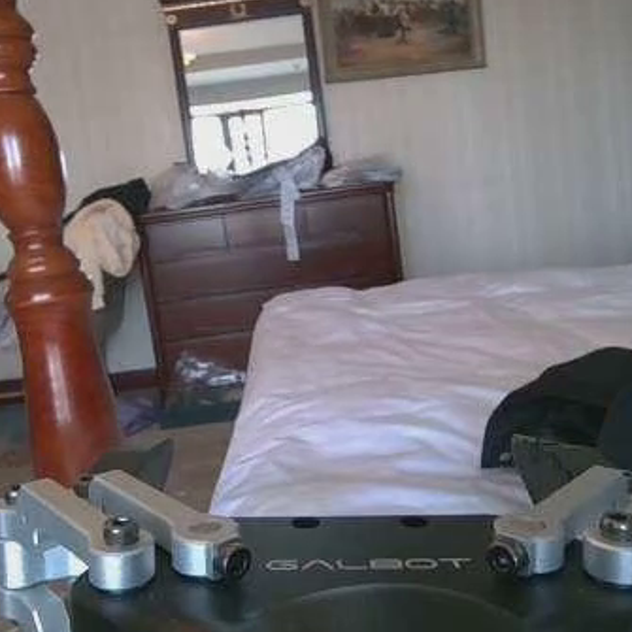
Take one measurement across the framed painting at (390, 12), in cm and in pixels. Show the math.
Actual size ≈ 81.6 cm
Edge pixels: (318, 20), (480, 4)
Size in pixels = √((480 - 318)² + (20 - 4)²) = 163 px
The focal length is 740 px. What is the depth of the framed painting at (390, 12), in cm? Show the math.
Depth = focal length · actual size / size in pixels = 740 · 81.6 / 163 = 370.5 cm
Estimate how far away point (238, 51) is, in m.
3.666
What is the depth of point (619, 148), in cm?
383.3
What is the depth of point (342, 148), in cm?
379.2
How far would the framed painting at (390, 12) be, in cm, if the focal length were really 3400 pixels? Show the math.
Depth = focal length · actual size / size in pixels = 3400 · 81.6 / 163 = 1702.1 cm
